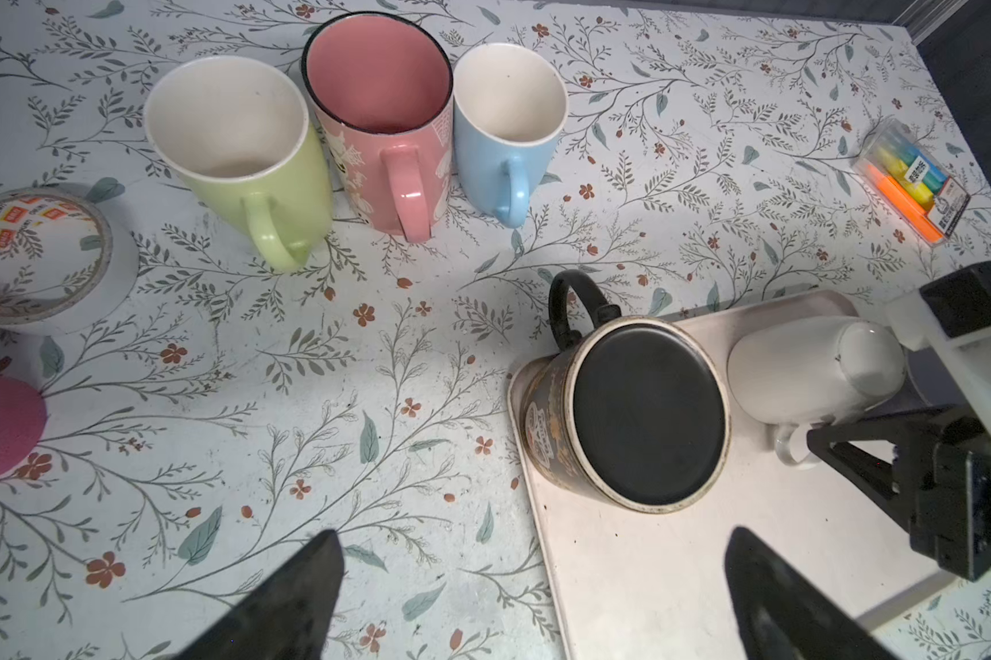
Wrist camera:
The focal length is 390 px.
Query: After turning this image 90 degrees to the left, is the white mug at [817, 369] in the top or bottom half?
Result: top
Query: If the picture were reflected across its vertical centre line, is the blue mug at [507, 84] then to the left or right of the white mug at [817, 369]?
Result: right
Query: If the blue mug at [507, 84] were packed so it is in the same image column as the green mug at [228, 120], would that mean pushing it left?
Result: yes
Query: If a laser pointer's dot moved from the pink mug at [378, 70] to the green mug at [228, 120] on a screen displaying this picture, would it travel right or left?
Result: left
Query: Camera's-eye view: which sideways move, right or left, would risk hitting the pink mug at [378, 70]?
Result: left
